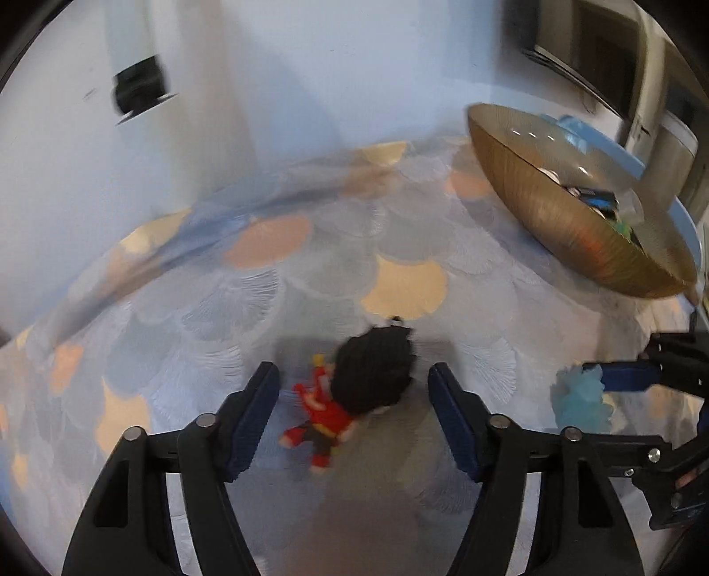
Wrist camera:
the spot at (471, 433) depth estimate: 7 cm
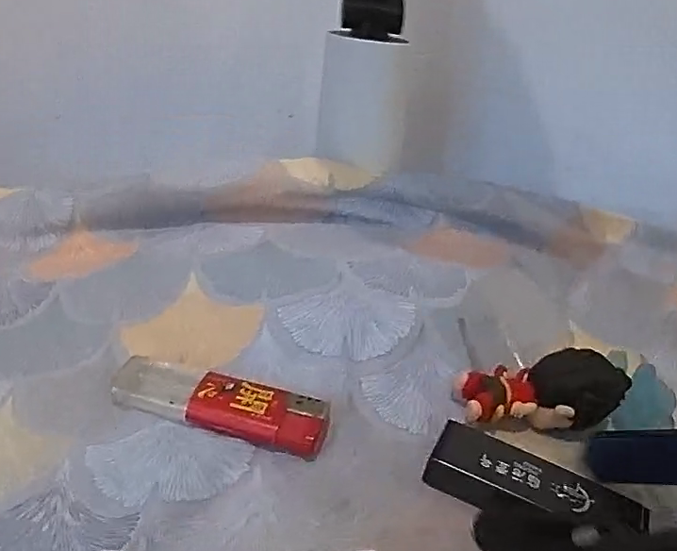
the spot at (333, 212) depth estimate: 29 cm
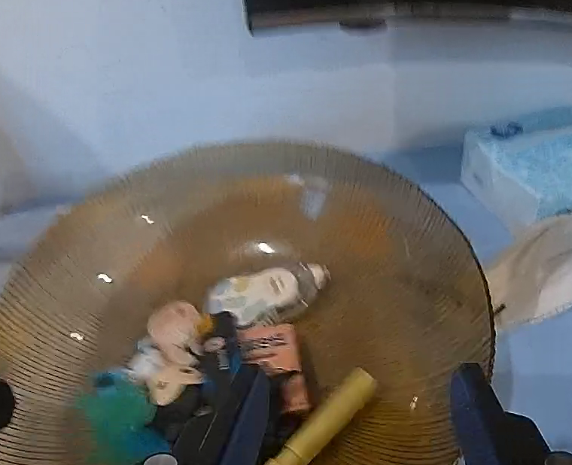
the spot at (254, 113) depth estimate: 39 cm
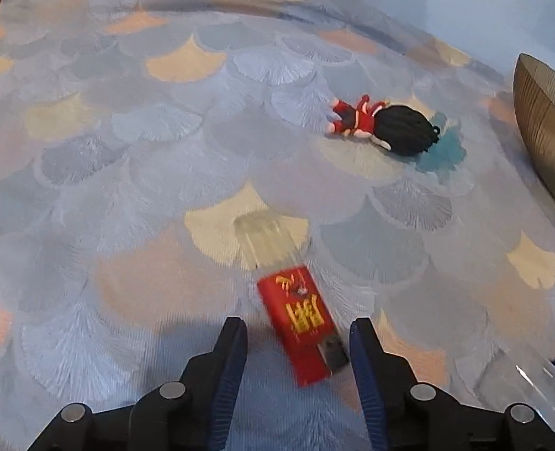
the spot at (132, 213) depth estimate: 15 cm
